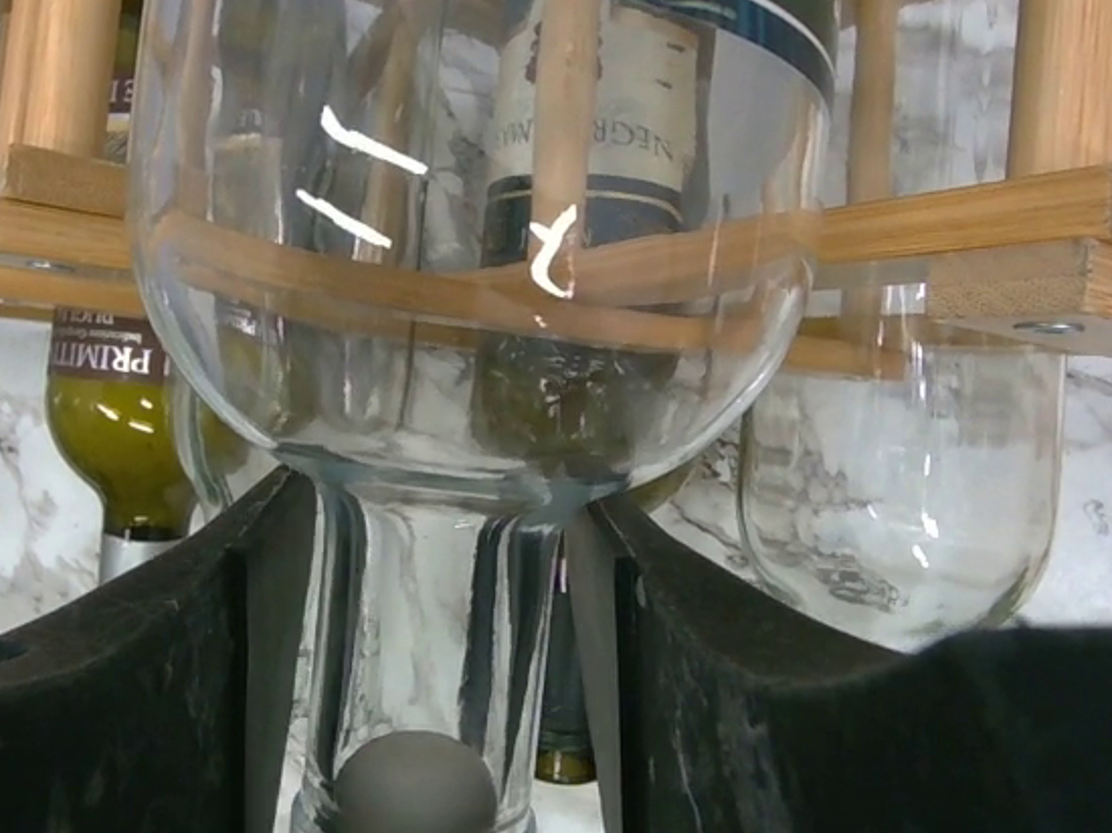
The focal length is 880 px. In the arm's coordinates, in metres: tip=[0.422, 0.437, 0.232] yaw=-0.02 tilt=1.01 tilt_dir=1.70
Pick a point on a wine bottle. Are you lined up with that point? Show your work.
Wine bottle: pixel (567, 395)
Going straight down, the gripper lands at: (443, 482)
Error right in the picture ≈ 0.027 m
Error up in the picture ≈ 0.010 m
Picture right, in the arm's axes = (cos(yaw), sin(yaw)) = (cos(-0.02), sin(-0.02)) = (1.000, -0.020)
Picture up, in the arm's axes = (-sin(yaw), cos(yaw)) = (0.020, 1.000)
Move = error right × picture right + error up × picture up = 0.027 × (1.000, -0.020) + 0.010 × (0.020, 1.000) = (0.027, 0.009) m
Goal = tip + move = (0.422, 0.437) + (0.027, 0.009) = (0.449, 0.446) m
Length of the move = √(0.027² + 0.009²) = 0.028 m
Lined up (within 0.02 m)? 0.028 ≥ 0.02, so no
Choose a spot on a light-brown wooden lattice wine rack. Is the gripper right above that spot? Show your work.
Light-brown wooden lattice wine rack: pixel (1090, 255)
Going straight down, the gripper lands at: (443, 482)
Error right in the picture ≈ 0.087 m
Error up in the picture ≈ 0.025 m
Picture right, in the arm's axes = (cos(yaw), sin(yaw)) = (cos(-0.02), sin(-0.02)) = (1.000, -0.020)
Picture up, in the arm's axes = (-sin(yaw), cos(yaw)) = (0.020, 1.000)
Move = error right × picture right + error up × picture up = 0.087 × (1.000, -0.020) + 0.025 × (0.020, 1.000) = (0.087, 0.023) m
Goal = tip + move = (0.422, 0.437) + (0.087, 0.023) = (0.509, 0.460) m
Length of the move = √(0.087² + 0.023²) = 0.090 m
Lined up (within 0.02 m)? 0.090 ≥ 0.02, so no
